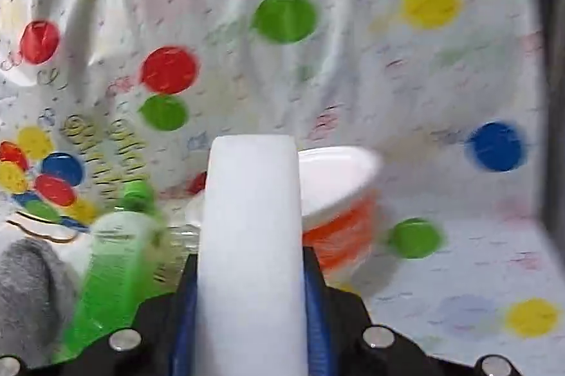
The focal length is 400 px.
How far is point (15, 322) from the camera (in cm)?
22.6
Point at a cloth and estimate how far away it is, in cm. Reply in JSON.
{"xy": [17, 303], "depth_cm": 23.5}
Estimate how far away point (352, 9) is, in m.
0.288
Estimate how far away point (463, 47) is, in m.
0.277
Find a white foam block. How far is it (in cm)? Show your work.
Position in the image: (251, 290)
Endpoints: (197, 291), (304, 296)
Size in pixels = sqrt((304 - 197)^2 + (296 - 291)^2) = 107 px
Physical size ≈ 2.8 cm
Depth = focal length * physical size / size in pixels = 400 * 2.8 / 107 = 10.5 cm
